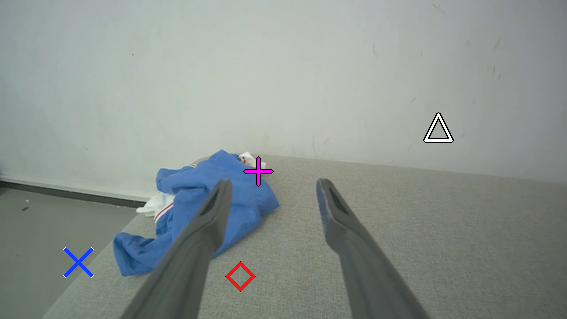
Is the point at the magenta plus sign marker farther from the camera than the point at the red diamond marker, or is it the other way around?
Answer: point at the magenta plus sign marker
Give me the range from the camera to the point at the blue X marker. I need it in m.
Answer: 0.675
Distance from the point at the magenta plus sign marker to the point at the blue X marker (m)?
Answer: 0.727
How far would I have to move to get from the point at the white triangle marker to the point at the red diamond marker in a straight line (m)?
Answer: 0.590
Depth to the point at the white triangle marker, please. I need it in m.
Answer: 0.558
